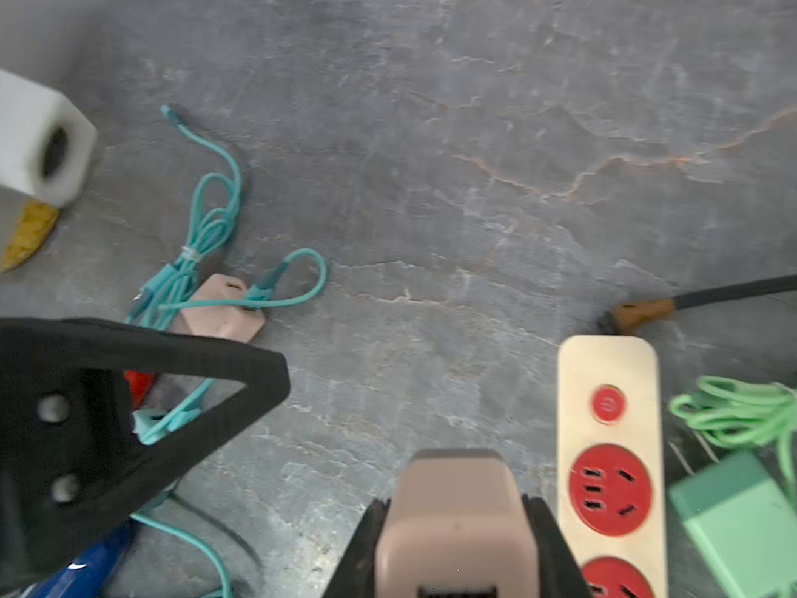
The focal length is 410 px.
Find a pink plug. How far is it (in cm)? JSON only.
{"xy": [454, 556], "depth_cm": 6.4}
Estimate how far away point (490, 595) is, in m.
0.065
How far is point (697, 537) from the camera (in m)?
0.179
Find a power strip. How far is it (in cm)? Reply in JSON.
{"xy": [607, 368], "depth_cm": 20.0}
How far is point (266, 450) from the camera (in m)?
0.263
